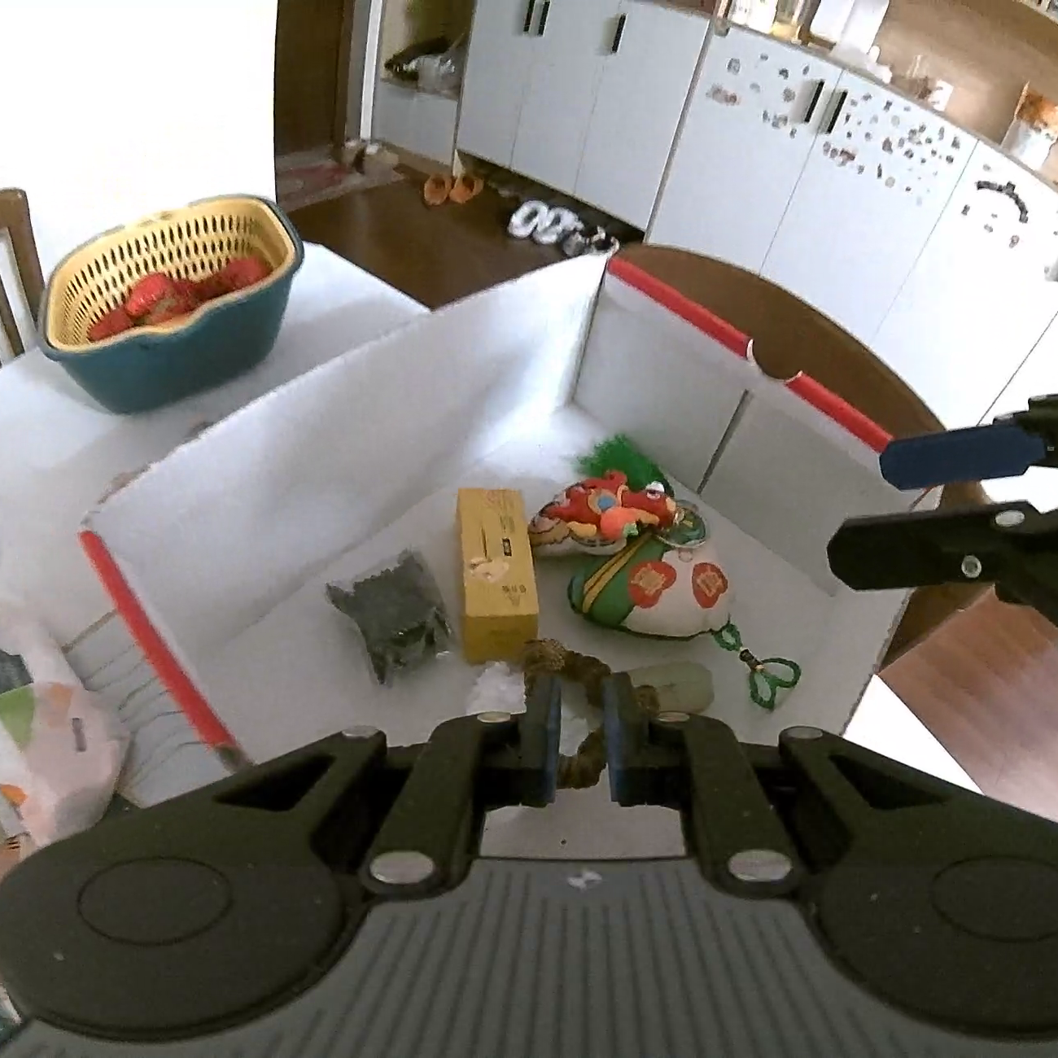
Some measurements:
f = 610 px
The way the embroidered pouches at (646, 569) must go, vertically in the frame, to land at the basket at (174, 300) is up.
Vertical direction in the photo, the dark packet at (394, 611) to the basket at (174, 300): up.
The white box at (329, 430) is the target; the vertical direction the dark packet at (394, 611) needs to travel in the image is up.
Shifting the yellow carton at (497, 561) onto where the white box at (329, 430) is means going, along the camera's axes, 6.5 cm to the left, 5.3 cm up and 3.8 cm back.
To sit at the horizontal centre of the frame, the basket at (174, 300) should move right.
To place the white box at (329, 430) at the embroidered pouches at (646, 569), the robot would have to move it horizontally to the right in the image.
